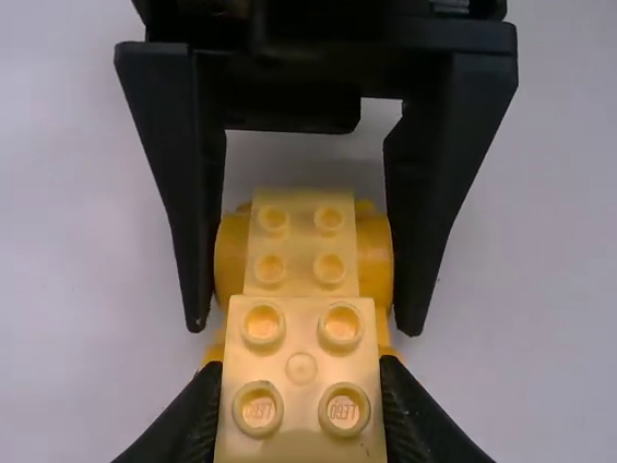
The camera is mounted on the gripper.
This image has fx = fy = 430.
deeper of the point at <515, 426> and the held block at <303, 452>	The point at <515, 426>
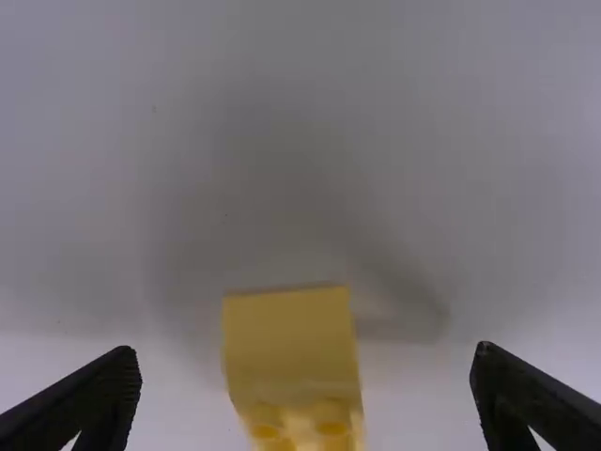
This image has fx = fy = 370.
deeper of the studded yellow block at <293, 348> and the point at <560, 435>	The studded yellow block at <293, 348>
